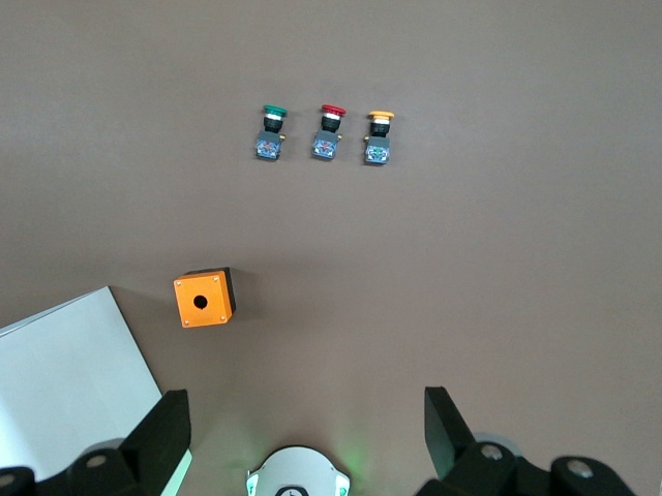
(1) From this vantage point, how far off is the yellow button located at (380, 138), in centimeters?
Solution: approximately 61.5 centimeters
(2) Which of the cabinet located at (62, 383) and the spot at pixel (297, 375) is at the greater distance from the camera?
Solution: the spot at pixel (297, 375)
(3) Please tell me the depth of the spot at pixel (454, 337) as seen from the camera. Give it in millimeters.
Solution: approximately 696 millimeters
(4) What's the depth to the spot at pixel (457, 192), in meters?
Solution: approximately 0.651 meters
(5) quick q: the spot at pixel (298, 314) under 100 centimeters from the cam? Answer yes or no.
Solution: yes
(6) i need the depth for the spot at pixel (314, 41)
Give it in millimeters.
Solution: approximately 610 millimeters
